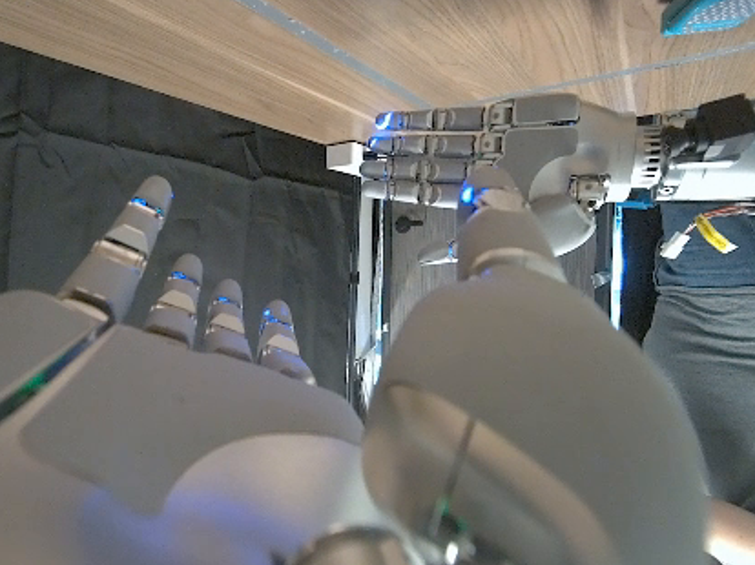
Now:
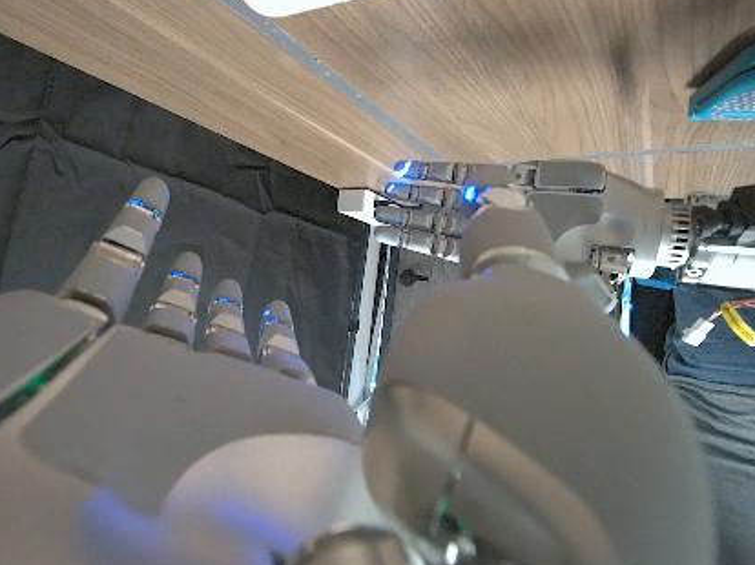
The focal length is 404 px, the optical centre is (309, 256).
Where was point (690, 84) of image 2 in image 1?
[661, 0]
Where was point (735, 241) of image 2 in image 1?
[702, 157]
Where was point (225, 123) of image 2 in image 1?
[205, 93]
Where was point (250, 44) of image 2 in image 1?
[222, 12]
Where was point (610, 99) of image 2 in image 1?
[584, 23]
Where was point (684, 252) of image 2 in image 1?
[657, 172]
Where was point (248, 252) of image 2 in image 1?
[244, 220]
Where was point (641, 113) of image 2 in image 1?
[616, 34]
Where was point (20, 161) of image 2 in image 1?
[8, 159]
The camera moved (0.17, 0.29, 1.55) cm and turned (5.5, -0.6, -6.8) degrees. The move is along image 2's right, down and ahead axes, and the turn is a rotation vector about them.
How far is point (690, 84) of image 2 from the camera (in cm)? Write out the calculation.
In image 1: (661, 0)
Lens distortion: small, but non-square pixels can throw off triangulation
Depth by eye: about 33.9 cm
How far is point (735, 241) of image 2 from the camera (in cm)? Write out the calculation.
In image 1: (702, 157)
Lens distortion: small, but non-square pixels can throw off triangulation
Depth by eye: about 24.6 cm
